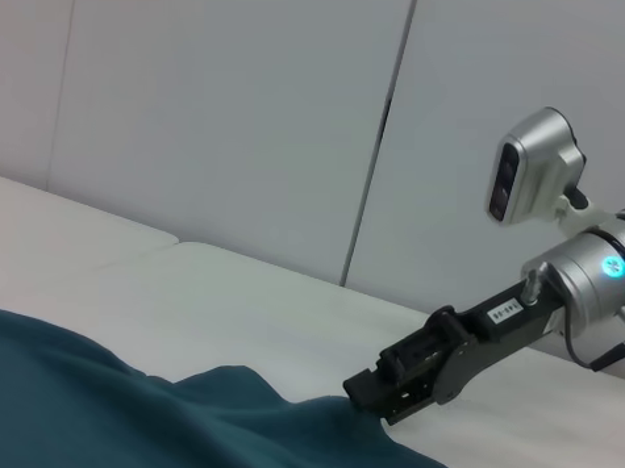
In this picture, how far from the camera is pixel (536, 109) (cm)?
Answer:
78.3cm.
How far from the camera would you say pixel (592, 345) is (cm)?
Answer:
80.2cm.
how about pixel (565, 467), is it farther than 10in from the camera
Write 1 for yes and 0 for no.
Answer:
1
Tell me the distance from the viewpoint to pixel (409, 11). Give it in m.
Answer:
0.802m.
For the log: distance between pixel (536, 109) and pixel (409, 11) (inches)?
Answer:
6.2in.
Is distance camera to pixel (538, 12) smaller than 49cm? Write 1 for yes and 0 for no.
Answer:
0
